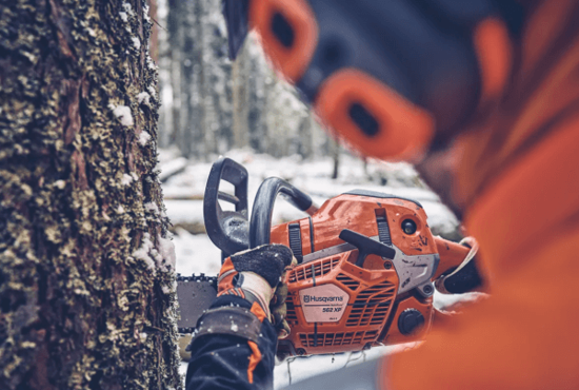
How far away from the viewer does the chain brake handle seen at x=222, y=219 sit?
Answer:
approx. 58.4 centimeters
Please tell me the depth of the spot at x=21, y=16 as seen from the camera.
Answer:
approx. 33.2 centimeters
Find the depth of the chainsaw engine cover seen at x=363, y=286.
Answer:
approx. 54.8 centimeters
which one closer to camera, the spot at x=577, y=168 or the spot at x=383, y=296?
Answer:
the spot at x=577, y=168
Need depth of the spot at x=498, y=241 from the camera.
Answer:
approx. 27.9 centimeters
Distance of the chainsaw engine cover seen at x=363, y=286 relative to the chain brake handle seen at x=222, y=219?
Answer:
approx. 21.3 centimeters
